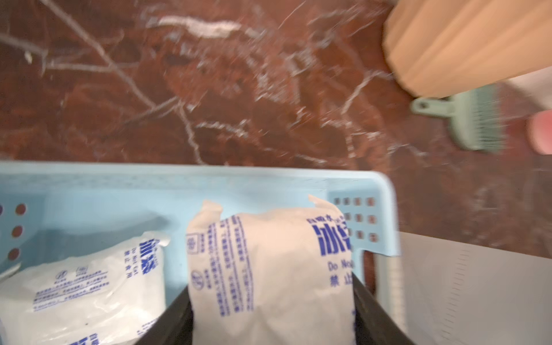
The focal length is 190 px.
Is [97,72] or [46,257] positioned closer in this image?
[46,257]

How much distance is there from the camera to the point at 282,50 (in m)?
0.245

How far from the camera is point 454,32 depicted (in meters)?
0.207

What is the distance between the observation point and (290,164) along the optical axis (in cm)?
23.0

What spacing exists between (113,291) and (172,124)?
0.141 m

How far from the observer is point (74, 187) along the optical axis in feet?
0.540

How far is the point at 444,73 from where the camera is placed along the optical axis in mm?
244

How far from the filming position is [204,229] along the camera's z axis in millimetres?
68

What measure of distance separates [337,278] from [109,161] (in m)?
0.211

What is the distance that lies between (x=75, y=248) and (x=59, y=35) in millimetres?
183

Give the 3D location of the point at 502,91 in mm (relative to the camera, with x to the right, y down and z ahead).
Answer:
(447, -148, 377)

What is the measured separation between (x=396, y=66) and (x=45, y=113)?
0.410m

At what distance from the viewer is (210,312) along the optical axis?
0.063 meters

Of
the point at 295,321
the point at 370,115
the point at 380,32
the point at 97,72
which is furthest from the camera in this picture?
the point at 380,32

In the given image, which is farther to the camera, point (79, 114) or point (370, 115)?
point (370, 115)

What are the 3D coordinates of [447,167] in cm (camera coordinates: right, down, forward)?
(27.5, -0.6, 30.7)

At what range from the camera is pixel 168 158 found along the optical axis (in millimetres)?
193
